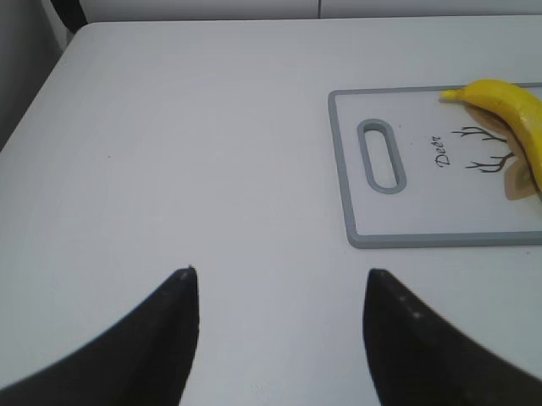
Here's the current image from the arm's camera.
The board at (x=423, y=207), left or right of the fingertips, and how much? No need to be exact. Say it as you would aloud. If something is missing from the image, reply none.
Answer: right: one hundred forty-two millimetres
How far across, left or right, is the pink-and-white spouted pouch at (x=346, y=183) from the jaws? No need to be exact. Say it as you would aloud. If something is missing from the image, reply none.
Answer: none
